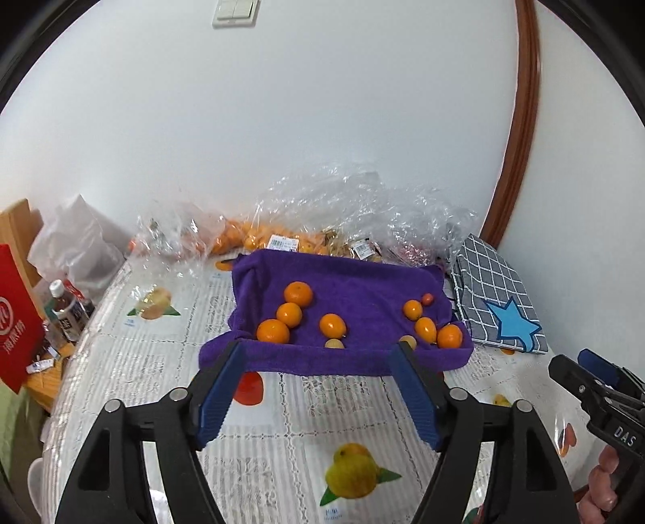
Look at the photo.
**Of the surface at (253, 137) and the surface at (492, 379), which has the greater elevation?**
the surface at (253, 137)

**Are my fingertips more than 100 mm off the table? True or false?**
true

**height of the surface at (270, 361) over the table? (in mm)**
16 mm

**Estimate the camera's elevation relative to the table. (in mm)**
254 mm

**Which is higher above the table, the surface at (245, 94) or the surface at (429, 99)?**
the surface at (429, 99)

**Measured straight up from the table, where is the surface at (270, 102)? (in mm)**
297 mm

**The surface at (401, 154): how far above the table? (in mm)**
229 mm

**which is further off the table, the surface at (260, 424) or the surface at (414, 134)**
the surface at (414, 134)

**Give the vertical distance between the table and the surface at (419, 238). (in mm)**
77 mm

